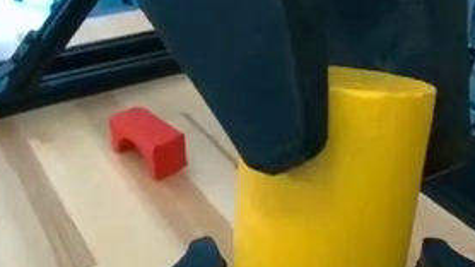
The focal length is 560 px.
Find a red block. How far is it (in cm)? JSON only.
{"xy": [142, 134], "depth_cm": 41.3}
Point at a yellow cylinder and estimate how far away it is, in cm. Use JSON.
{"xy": [323, 216], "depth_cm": 8.1}
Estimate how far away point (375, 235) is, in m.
0.08
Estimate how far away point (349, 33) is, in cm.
11.1
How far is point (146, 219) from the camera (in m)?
0.38
